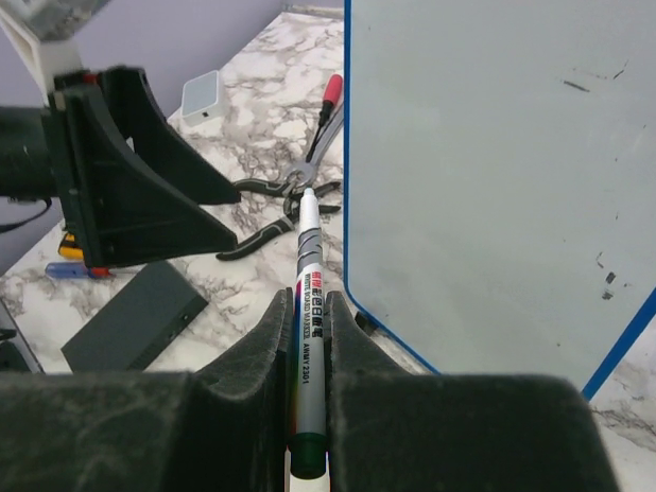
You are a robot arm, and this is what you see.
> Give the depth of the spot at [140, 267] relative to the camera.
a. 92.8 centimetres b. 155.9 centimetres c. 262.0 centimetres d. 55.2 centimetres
d
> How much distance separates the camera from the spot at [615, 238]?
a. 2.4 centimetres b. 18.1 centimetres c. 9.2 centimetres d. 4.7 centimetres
b
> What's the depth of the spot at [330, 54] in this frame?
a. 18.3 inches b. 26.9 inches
b
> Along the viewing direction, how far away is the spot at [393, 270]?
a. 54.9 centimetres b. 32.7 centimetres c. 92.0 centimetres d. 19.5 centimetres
b
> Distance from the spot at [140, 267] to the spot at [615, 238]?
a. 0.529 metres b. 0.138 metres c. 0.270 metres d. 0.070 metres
a
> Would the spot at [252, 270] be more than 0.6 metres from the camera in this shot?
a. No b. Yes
a
